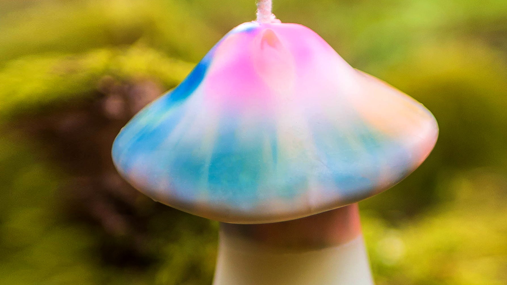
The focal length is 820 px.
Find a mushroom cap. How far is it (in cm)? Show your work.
Position in the image: (273, 132)
Edges: (112, 148), (432, 118)
Size in the image = √((432 - 112)² + (148 - 118)²) = 321 px
True size ≈ 6.1 cm
Distance from the camera = focal length · true size / size in the image = 820 · 6.1 / 321 = 15.6 cm
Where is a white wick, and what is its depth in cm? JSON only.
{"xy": [264, 2], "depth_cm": 16.8}
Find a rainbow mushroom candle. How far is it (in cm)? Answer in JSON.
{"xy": [282, 228], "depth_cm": 17.0}
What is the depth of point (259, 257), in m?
0.17
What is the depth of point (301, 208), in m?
0.15
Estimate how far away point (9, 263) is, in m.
0.24
